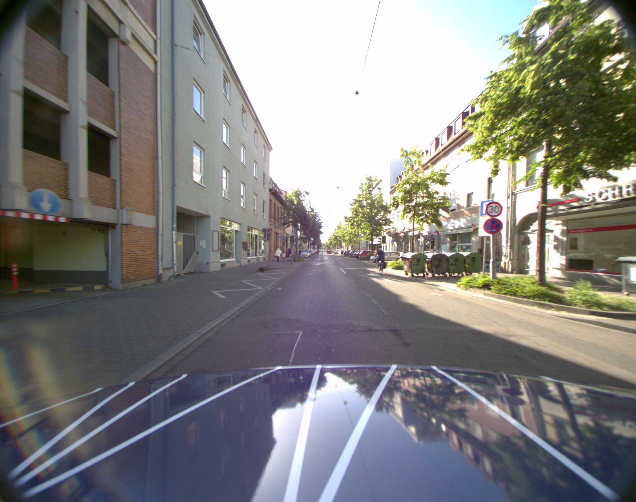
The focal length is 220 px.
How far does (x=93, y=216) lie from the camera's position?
6.35 metres

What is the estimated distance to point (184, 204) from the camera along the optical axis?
33.2ft

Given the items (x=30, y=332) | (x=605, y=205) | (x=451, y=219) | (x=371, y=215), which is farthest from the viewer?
(x=371, y=215)

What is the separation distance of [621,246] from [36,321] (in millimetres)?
22176

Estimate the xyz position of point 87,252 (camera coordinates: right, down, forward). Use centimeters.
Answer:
(-788, -3, 761)

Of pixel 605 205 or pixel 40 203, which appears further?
pixel 605 205

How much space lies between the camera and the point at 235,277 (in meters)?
12.2

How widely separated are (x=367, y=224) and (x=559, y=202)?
24034 millimetres

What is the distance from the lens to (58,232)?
758 cm

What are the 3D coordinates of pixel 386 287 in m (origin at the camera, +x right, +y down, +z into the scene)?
(2.93, 1.49, 9.74)

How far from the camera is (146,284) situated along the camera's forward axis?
26.8ft

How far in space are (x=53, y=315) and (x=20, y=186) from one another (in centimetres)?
290

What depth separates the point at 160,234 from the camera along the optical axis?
869 cm

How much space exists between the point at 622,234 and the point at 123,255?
69.7ft

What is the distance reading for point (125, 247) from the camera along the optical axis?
24.0 feet

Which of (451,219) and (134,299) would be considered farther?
(451,219)

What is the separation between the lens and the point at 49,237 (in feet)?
24.9

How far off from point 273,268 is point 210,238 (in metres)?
6.32

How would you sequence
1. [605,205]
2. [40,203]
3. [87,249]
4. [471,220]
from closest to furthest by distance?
[40,203], [87,249], [605,205], [471,220]

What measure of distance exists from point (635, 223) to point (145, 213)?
1959 cm

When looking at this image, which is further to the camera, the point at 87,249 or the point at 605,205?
the point at 605,205

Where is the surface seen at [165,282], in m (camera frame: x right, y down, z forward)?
(-6.28, 1.18, 9.11)

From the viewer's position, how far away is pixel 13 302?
5785mm
